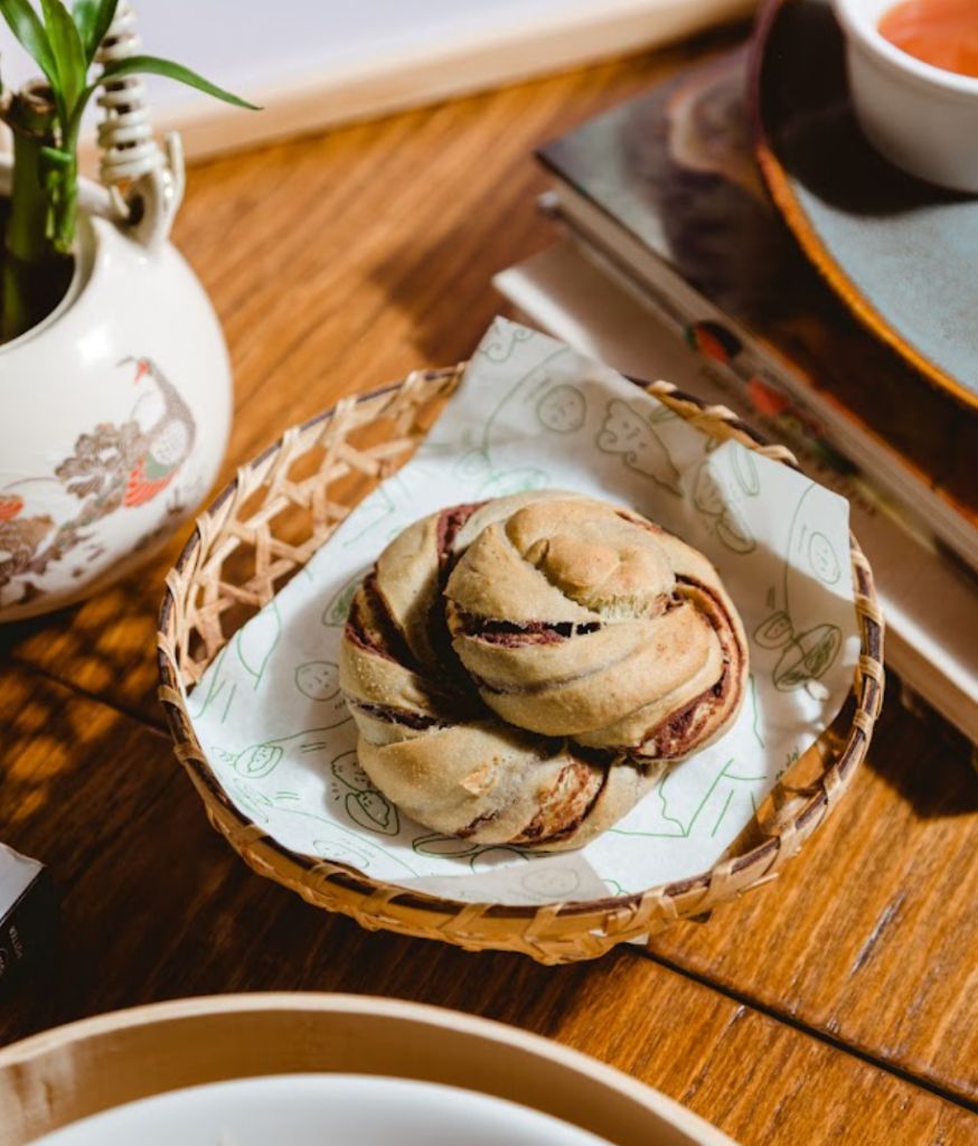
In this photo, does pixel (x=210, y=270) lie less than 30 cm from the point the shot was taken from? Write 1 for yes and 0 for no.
0
